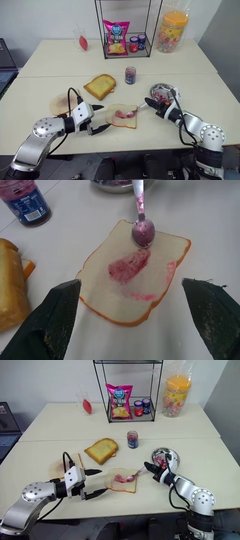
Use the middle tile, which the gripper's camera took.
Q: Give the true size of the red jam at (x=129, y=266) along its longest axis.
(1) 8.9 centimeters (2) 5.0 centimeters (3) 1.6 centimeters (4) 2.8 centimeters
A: (2)
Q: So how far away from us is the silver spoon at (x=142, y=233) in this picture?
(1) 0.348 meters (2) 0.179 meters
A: (2)
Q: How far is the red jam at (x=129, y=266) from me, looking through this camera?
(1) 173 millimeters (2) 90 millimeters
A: (1)
